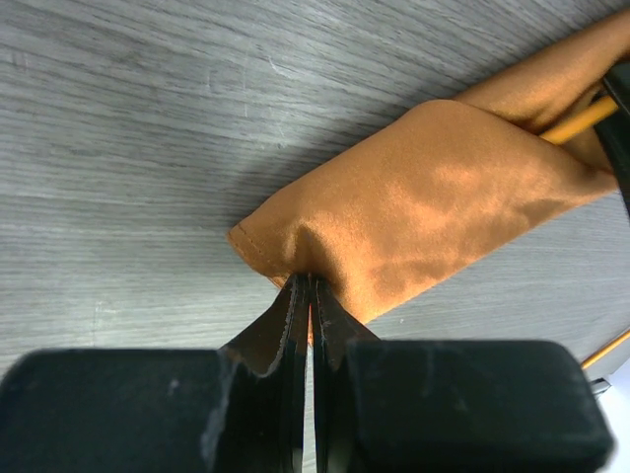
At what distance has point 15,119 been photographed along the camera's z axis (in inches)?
3.54

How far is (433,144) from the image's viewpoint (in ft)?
0.44

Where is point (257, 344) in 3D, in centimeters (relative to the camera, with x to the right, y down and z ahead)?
(-1.2, 2.3, 8.3)

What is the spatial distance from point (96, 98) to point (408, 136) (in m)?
0.09

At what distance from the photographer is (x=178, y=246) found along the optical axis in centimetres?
12.9

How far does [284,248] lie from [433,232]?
2.36 inches

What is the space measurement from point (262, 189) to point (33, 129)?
6.4 centimetres

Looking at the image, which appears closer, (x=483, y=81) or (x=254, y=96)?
(x=254, y=96)

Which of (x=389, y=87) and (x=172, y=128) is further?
(x=389, y=87)

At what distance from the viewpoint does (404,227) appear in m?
0.14

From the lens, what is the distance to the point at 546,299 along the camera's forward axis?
0.996 ft

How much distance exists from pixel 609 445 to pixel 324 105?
11.2cm

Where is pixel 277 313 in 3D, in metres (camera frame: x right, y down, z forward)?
(-0.010, 0.021, 0.104)

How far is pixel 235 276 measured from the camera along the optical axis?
0.15 metres

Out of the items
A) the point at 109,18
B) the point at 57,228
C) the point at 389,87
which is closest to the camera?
the point at 109,18

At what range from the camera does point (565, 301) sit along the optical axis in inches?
12.83

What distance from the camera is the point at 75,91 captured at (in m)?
0.09

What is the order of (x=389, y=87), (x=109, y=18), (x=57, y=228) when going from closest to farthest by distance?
(x=109, y=18) < (x=57, y=228) < (x=389, y=87)

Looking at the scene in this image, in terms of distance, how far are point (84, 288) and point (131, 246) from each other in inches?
0.82

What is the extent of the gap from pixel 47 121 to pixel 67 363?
8.3 cm

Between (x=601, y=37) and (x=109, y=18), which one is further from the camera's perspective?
(x=601, y=37)

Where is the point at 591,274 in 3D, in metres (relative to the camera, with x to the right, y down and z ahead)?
(0.227, 0.031, 0.314)

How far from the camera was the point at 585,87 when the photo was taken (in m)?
0.15
